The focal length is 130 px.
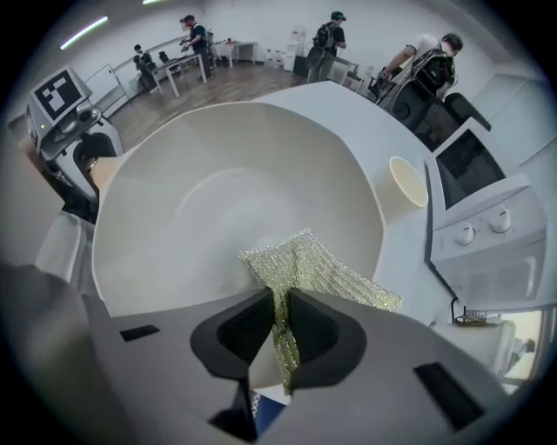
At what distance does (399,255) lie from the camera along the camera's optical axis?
0.200 meters

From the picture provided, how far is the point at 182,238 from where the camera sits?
0.528 feet

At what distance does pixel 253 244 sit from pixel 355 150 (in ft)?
1.040

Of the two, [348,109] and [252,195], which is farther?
[348,109]

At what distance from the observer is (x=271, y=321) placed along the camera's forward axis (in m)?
0.101

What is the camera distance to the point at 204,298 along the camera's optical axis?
14.5 centimetres

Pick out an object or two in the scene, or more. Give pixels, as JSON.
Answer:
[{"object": "yellow-green mesh scrubber", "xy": [309, 270]}]

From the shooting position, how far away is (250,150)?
7.95 inches

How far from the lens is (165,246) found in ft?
0.491

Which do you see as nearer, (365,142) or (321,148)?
(321,148)

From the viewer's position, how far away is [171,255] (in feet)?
0.492

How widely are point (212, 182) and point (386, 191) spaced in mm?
251

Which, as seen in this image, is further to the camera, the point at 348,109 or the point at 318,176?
the point at 348,109

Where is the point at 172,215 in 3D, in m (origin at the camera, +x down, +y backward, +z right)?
(-0.012, -0.165, -0.164)

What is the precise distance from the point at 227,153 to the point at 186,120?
0.085 metres

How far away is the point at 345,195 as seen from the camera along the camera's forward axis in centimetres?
13.8

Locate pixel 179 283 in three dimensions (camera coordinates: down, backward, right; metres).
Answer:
(0.082, -0.144, -0.139)

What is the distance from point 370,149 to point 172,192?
17.63 inches
